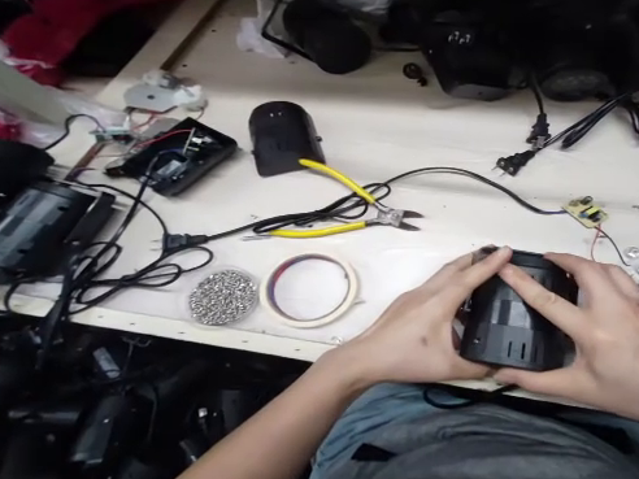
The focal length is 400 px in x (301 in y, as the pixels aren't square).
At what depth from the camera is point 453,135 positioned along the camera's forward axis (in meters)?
0.423

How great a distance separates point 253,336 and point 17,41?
1.748 feet

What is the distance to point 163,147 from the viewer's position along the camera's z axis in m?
0.480

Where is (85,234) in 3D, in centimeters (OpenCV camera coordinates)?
(-22.8, -1.0, 46.7)

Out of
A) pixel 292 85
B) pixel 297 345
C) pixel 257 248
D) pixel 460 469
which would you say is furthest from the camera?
pixel 292 85

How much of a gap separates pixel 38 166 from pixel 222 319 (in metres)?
0.288

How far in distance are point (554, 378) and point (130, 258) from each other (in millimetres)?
419

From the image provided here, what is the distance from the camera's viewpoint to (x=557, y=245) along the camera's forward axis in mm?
352

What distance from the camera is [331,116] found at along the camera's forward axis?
47.8cm

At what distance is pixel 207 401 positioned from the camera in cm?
82.5

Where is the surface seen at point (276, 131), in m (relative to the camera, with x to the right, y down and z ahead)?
(-0.043, -0.155, 0.440)

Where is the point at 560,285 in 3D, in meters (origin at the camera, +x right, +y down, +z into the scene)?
(0.181, 0.047, 0.279)

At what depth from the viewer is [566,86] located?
1.218 ft

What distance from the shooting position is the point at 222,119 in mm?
515

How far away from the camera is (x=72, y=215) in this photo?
458mm

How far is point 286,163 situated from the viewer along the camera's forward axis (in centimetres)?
44.1

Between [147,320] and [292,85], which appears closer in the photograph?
[147,320]

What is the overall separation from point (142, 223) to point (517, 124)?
43.9 cm

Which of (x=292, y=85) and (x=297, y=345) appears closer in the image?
(x=297, y=345)

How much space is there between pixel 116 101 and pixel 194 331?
0.388 metres

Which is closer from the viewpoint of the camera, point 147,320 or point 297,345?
point 297,345

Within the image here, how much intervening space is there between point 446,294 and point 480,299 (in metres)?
0.039

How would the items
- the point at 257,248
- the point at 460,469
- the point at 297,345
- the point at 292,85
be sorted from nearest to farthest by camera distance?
1. the point at 460,469
2. the point at 297,345
3. the point at 257,248
4. the point at 292,85
